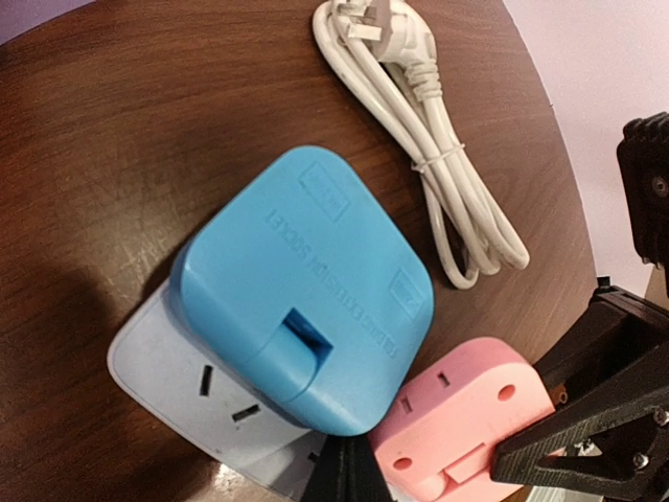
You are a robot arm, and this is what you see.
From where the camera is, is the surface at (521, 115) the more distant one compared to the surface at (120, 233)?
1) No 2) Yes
2)

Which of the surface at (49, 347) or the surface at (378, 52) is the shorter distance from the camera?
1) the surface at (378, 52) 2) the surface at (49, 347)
2)

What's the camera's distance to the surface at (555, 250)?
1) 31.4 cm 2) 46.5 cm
1)

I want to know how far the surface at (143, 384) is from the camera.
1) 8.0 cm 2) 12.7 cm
1)

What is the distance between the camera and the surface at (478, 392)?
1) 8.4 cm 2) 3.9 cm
1)

